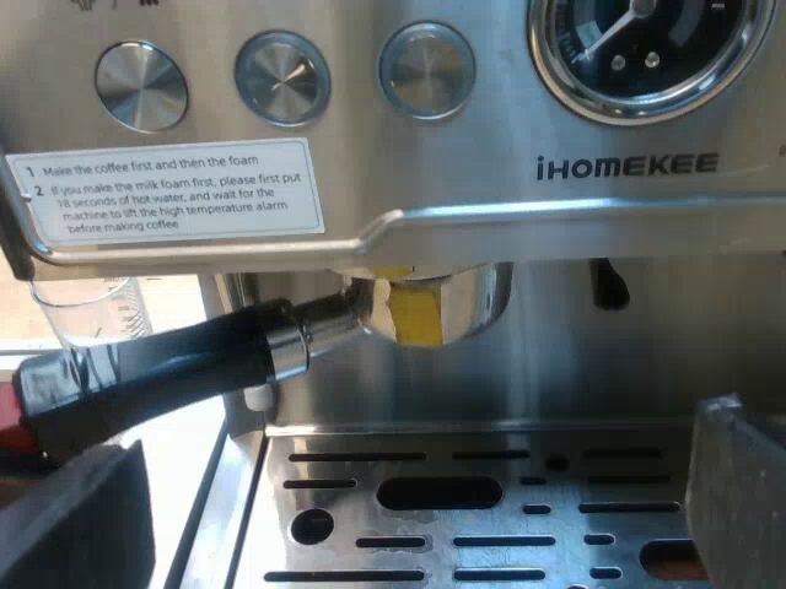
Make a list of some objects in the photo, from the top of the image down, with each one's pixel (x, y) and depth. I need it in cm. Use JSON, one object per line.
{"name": "silver espresso machine", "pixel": [552, 232], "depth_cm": 18.2}
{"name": "clear glass cup", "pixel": [91, 312], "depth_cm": 38.5}

